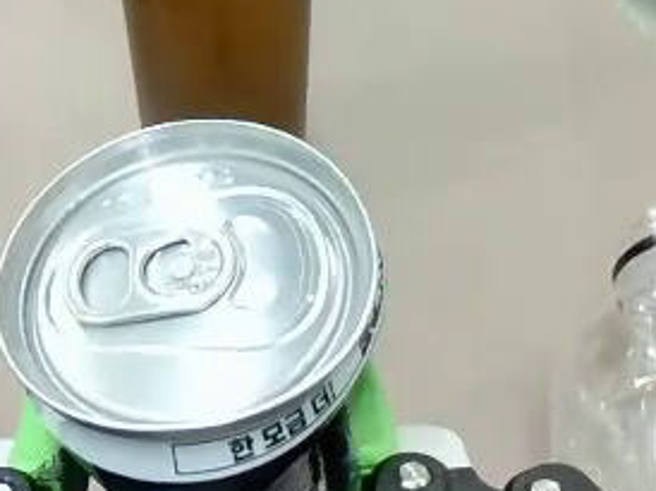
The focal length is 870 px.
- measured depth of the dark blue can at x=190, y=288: 4.4 in.
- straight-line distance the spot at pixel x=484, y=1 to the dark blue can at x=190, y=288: 12.0 in.
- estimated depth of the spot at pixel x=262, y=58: 9.0 in.
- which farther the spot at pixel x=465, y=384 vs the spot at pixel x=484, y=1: The spot at pixel x=484, y=1.
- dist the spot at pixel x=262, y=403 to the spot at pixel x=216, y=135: 1.6 in.
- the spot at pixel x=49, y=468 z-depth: 4.4 in.
